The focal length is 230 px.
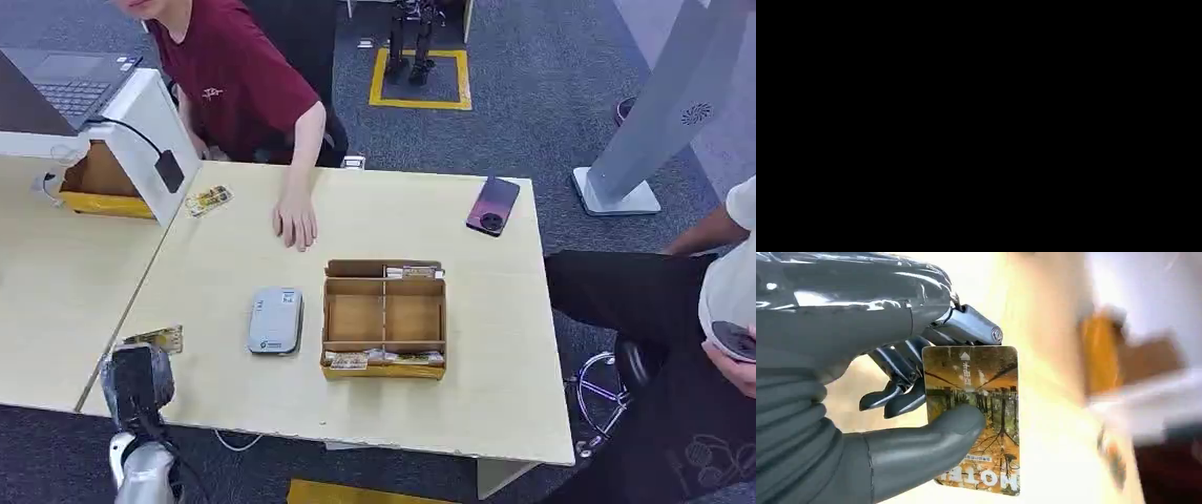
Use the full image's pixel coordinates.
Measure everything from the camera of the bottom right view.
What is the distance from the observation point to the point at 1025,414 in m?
0.278

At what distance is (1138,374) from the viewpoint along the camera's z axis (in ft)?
1.242

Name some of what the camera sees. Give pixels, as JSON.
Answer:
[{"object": "card", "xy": [988, 379]}]

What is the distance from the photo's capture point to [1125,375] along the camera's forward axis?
39.5cm
